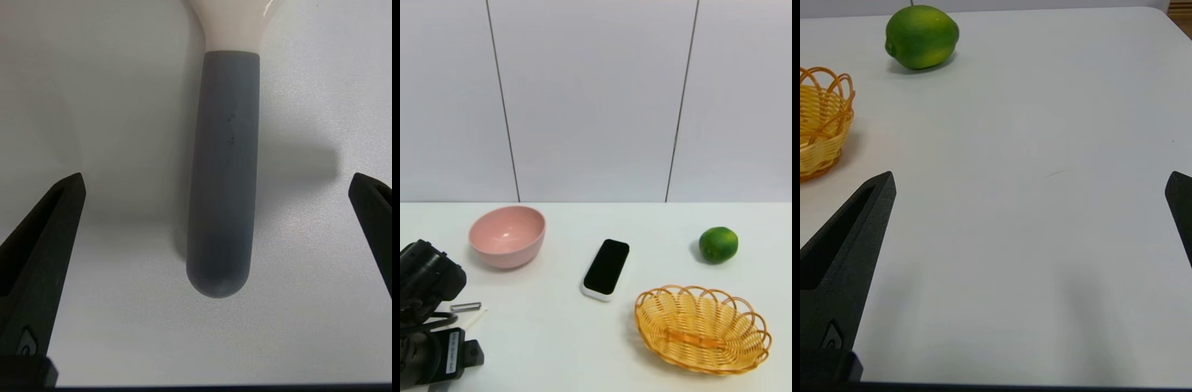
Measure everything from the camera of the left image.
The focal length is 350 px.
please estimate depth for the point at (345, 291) approximately 15.6 centimeters
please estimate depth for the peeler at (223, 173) approximately 11.4 centimeters
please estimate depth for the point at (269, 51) approximately 12.2 centimeters
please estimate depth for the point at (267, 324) approximately 15.8 centimeters
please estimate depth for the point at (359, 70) approximately 12.6 centimeters
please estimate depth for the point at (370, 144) approximately 13.5 centimeters
